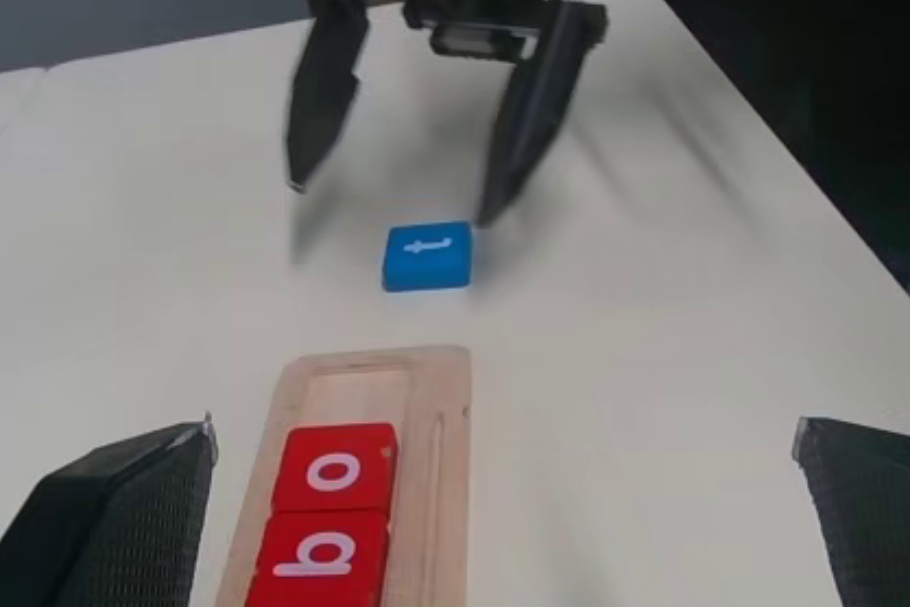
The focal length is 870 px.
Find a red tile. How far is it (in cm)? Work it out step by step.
Location: (319, 566)
Endpoints: (256, 564), (382, 564)
Apparent size = 382 - 256 = 126 px
Actual size ≈ 3.4 cm
Depth = focal length · actual size / apparent size = 870 · 3.4 / 126 = 23.5 cm
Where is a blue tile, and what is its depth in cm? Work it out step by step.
Location: (430, 254)
Endpoints: (385, 256), (470, 256)
Apparent size = 470 - 385 = 85 px
Actual size ≈ 3.4 cm
Depth = focal length · actual size / apparent size = 870 · 3.4 / 85 = 34.8 cm
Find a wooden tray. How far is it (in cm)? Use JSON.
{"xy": [417, 389], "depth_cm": 28.7}
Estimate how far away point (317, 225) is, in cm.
38.2
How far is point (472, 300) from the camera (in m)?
0.33
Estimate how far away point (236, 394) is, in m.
0.30
